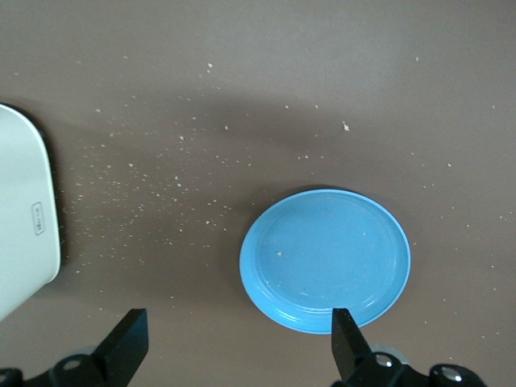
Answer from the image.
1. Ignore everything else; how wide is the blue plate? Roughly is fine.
roughly 194 millimetres
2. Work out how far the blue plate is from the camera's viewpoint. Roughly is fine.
Estimated at 379 millimetres.
